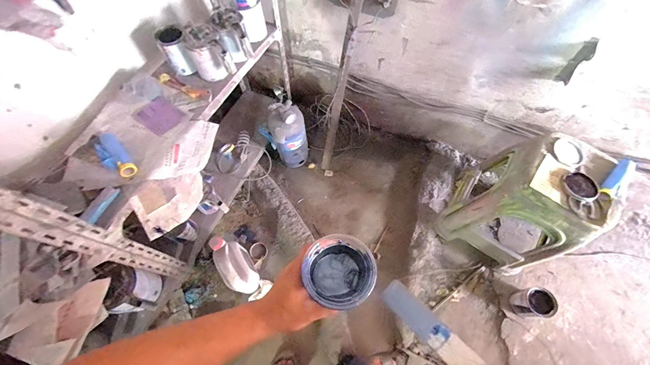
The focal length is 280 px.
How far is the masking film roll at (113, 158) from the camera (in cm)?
82.3
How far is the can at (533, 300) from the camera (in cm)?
113.1
